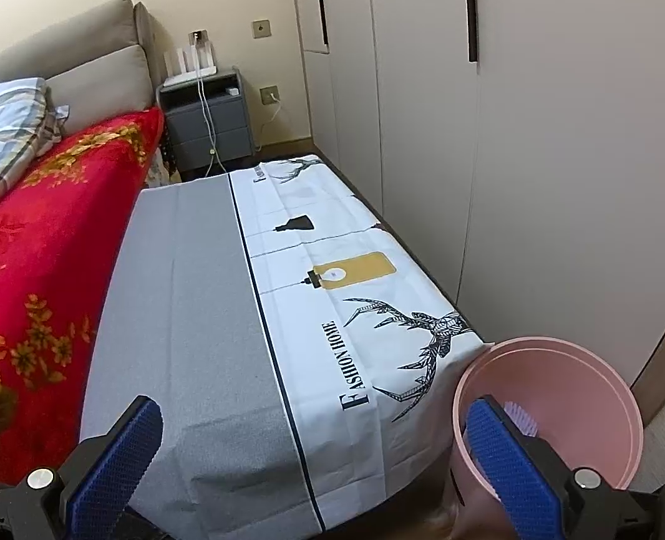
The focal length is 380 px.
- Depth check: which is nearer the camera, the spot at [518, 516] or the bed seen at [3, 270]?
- the spot at [518, 516]
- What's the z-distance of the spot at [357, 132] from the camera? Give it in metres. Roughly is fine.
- approx. 1.21 m
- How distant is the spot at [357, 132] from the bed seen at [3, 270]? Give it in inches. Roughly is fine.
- approx. 42 in
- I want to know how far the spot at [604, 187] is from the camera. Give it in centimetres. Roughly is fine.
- approx. 38 cm
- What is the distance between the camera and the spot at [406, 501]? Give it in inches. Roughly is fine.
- approx. 22 in
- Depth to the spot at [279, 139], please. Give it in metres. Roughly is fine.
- approx. 1.86 m
